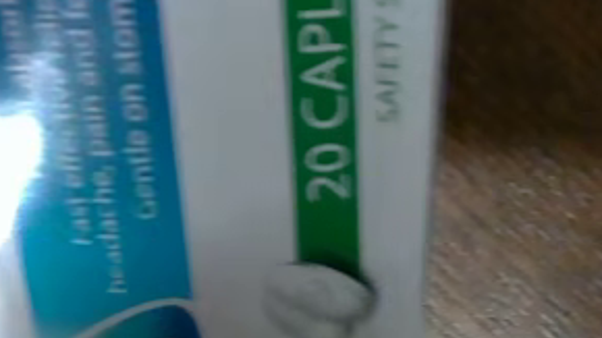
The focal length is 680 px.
From the lens, the spot at pixel (x=260, y=67) is about 2 inches away.
The image puts the spot at pixel (x=509, y=218) at a depth of 3 inches.
Between the spot at pixel (x=590, y=48) and the spot at pixel (x=206, y=81), the more distant from the lens is the spot at pixel (x=590, y=48).
The distance from the camera to the spot at pixel (x=532, y=7) comes out to 3 inches.
From where the picture was taken, the spot at pixel (x=493, y=332) is about 4 inches away.
The depth of the spot at pixel (x=447, y=177) is 3 inches.
The segment joining the spot at pixel (x=532, y=7) and the spot at pixel (x=206, y=81) has a length of 2 inches.
